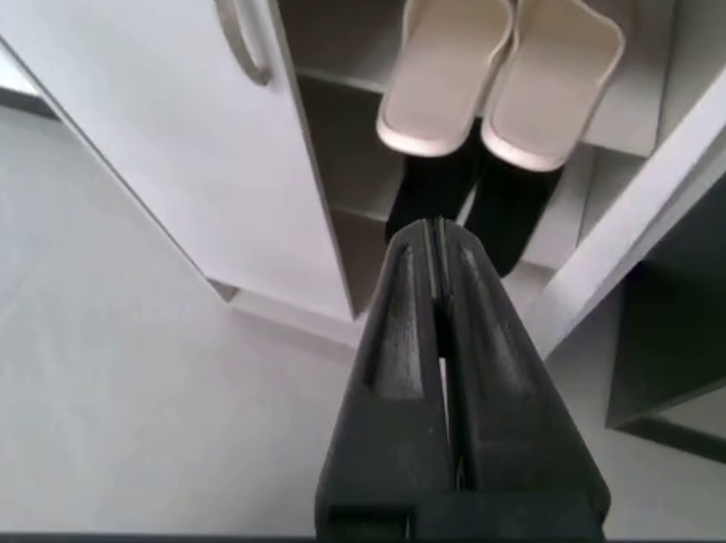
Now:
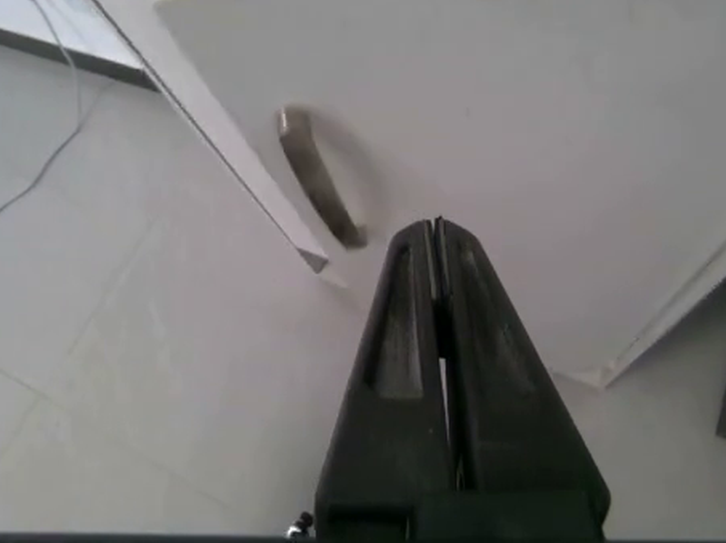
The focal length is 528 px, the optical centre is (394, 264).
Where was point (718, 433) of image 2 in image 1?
[607, 426]
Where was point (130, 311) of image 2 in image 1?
[16, 354]
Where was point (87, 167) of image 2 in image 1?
out of view
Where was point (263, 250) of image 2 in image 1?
[168, 281]
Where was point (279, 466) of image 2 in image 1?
[197, 505]
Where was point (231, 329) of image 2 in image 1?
[136, 365]
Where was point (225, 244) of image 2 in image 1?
[124, 276]
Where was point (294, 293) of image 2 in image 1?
[203, 324]
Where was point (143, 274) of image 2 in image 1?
[29, 312]
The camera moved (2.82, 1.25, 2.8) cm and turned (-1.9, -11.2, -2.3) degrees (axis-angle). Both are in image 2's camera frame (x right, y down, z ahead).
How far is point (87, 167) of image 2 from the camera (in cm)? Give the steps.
In image 1: out of view, so can't triangulate
Estimated depth ≈ 122.7 cm
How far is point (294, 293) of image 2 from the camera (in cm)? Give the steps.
In image 1: (203, 324)
Lens distortion: small
Corrected for the turn = (203, 324) rotated by (1.9, 11.2, 2.3) degrees = (312, 298)
Parallax in x = 312 - 294 = 18 px
Pixels from centre = 312 - 394 = -82 px
Depth = (focal length · move right - pixels from centre · move ahead) / parallax = (528 · 2.82 - (-82) · 2.8) / 18 = (1488.96 - (-229.6)) / 18 = 1718.56 / 18 = 95.5 cm
